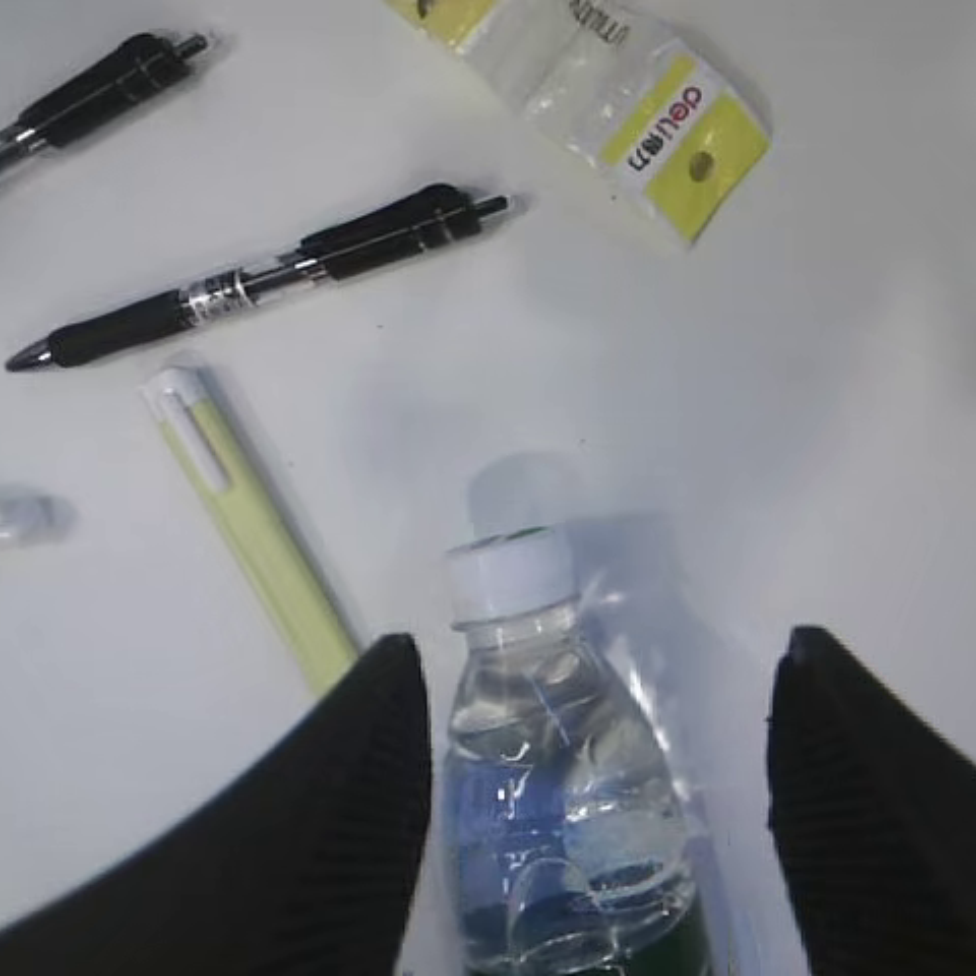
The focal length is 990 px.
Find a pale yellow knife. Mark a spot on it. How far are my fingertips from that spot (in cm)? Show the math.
Where the fingertips would meet: pixel (591, 658), depth ≈ 12.1 cm
Pale yellow knife: pixel (255, 552), depth ≈ 27.5 cm
Ahead = object depth - fingertip depth = 27.5 - 12.1 = 15.4 cm
Right of the fingertips ≈ -9.4 cm
Down from the fingertips ≈ 0.3 cm
Straight-line distance = √(ahead² + right² + down²) = √(15.4² + (-9.4)² + 0.3²) = 18.0 cm
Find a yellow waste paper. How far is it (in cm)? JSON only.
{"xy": [629, 98], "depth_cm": 25.6}
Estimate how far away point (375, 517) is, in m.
0.281
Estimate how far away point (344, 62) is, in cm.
27.5
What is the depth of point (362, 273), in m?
0.278
